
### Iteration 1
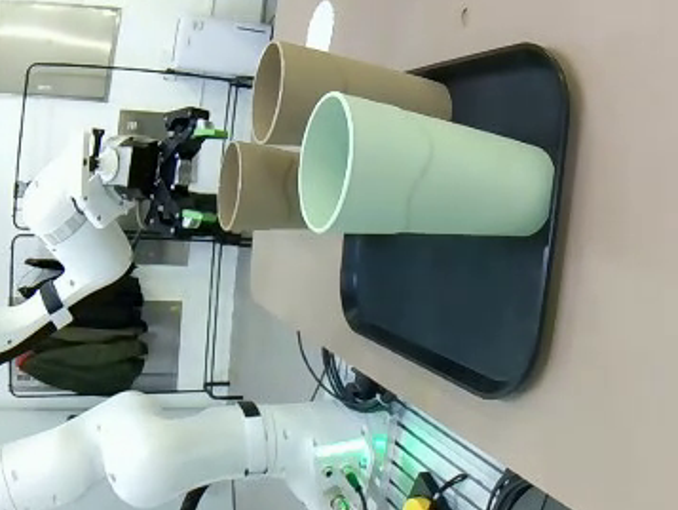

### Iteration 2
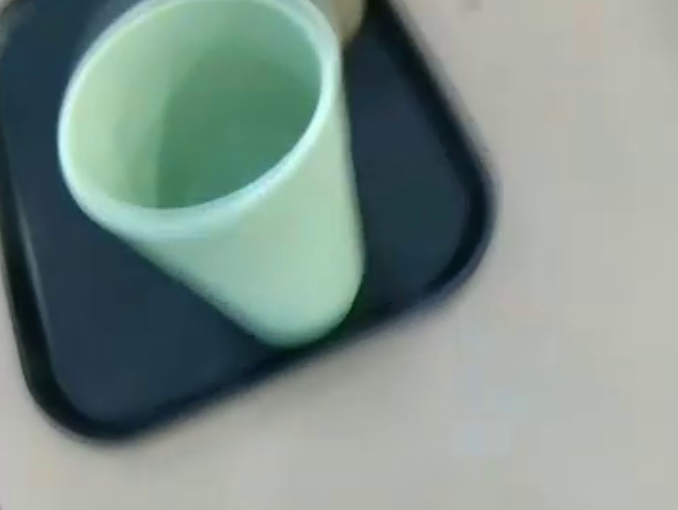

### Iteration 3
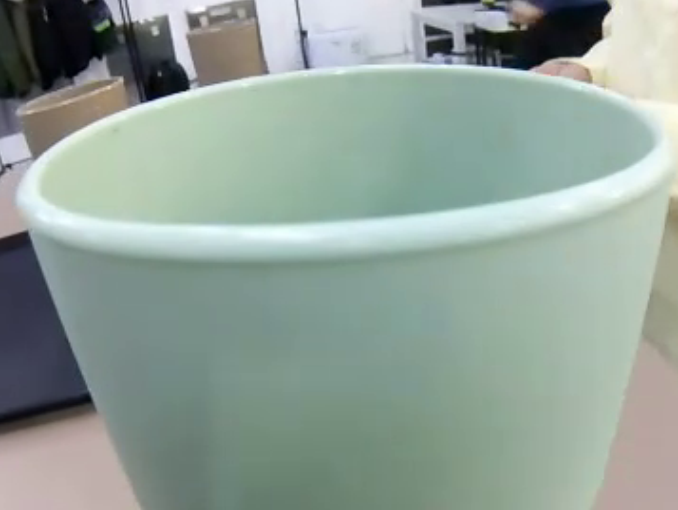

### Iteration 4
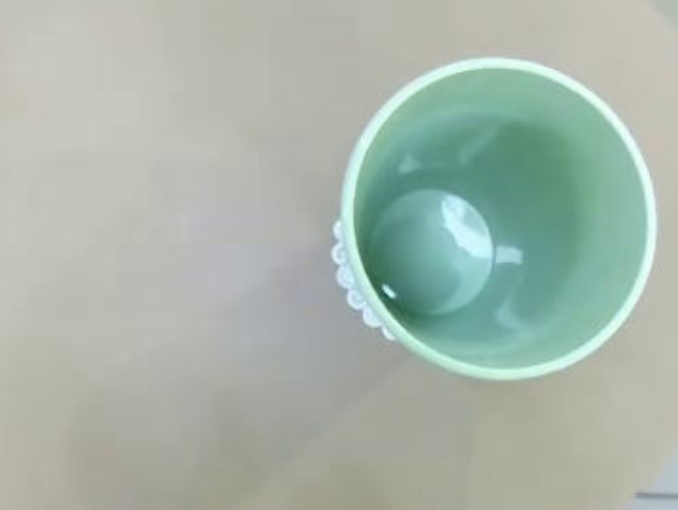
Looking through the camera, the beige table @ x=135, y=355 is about 13.2 inches away.
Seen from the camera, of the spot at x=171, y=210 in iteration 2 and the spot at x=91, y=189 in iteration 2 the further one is the spot at x=171, y=210 in iteration 2.
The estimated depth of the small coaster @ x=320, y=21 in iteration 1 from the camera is 36.3 inches.
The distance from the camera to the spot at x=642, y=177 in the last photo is 7.0 inches.
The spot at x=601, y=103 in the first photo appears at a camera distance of 16.7 inches.
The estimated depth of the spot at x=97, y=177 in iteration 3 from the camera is 3.7 inches.
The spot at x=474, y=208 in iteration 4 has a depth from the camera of 13.2 inches.
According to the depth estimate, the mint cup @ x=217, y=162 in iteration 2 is 11.5 inches from the camera.
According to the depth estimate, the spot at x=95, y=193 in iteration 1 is 31.4 inches from the camera.
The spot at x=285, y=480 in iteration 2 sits 12.4 inches from the camera.
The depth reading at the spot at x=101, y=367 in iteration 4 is 13.2 inches.
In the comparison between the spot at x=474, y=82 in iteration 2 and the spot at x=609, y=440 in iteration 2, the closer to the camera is the spot at x=609, y=440 in iteration 2.
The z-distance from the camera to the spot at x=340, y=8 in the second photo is 14.2 inches.
